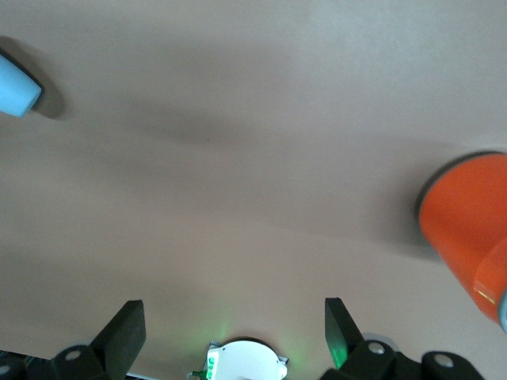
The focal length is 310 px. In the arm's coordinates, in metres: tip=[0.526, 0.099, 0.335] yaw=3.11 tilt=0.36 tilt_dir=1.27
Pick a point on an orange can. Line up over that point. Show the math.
Orange can: pixel (462, 205)
Where the gripper would land: (267, 131)
Error right in the image ≈ 0.262 m
Error up in the image ≈ -0.071 m
Image right, in the arm's axes = (cos(yaw), sin(yaw)) = (cos(3.11), sin(3.11)) = (-1.000, 0.032)
Image up, in the arm's axes = (-sin(yaw), cos(yaw)) = (-0.032, -1.000)
Move = error right × image right + error up × image up = 0.262 × (-1.000, 0.032) + (-0.071) × (-0.032, -1.000) = (-0.260, 0.079) m
Target = tip + move = (0.526, 0.099) + (-0.260, 0.079) = (0.266, 0.178) m
Length of the move = √((-0.260)² + 0.079²) = 0.272 m
Lined up before the move (within 0.02 m)? 0.272 ≥ 0.02, so no
